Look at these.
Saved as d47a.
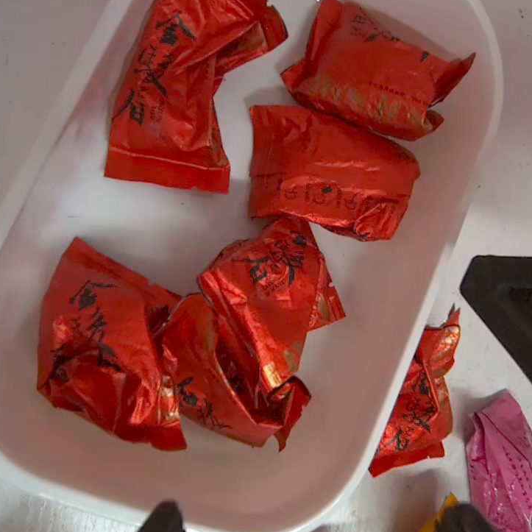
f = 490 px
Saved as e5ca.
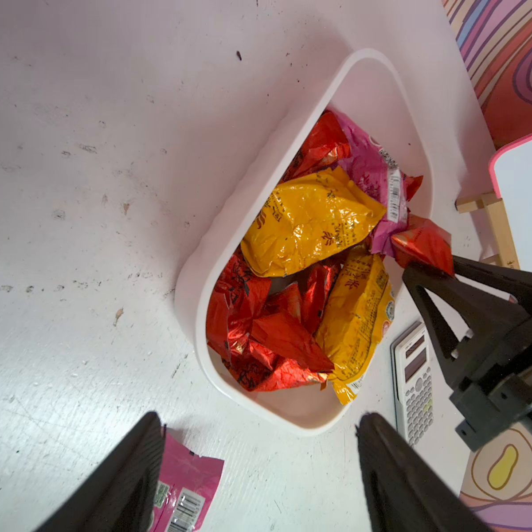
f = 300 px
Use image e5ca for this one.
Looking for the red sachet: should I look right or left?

Right

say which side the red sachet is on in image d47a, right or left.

Right

